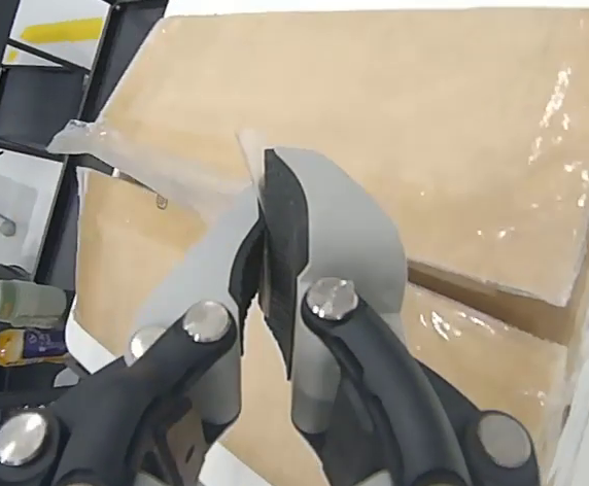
### Of the two, the surface at (187, 119) and the surface at (439, 160), which is closest to the camera?
Closer: the surface at (439, 160)

### how far away is the surface at (117, 418) from the camera in this shot
Approximately 7.2 cm.

### camera to the surface at (119, 223) distance pls
34.1 cm.

